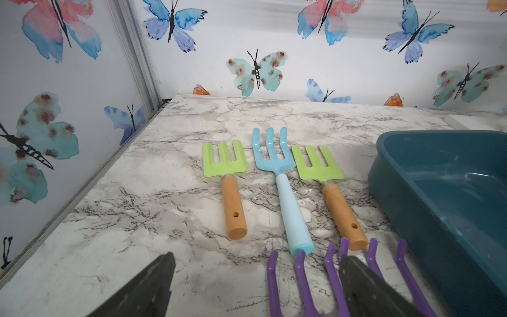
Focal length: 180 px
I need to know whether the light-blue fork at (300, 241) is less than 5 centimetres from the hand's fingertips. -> no
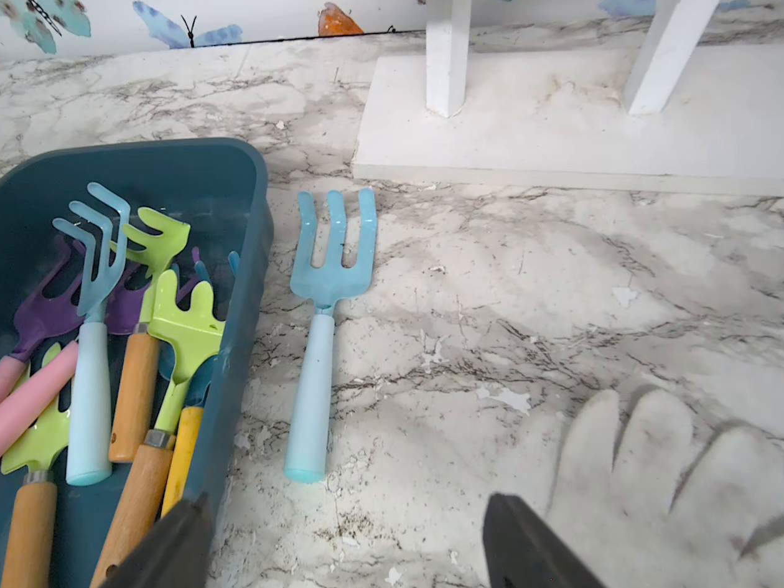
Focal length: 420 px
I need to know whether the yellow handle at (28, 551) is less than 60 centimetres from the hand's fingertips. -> yes
